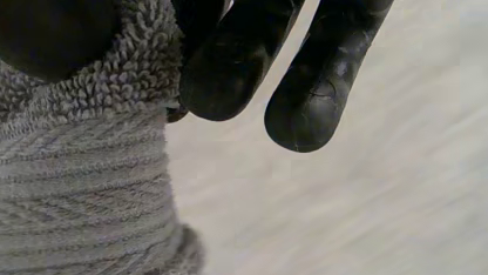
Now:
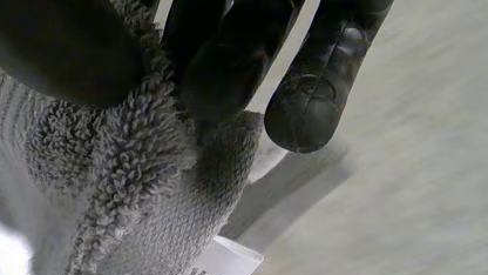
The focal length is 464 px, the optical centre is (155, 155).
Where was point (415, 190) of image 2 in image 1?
[282, 173]
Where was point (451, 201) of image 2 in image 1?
[314, 178]
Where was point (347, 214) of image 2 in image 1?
[227, 207]
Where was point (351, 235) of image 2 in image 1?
[234, 227]
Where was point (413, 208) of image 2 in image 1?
[283, 190]
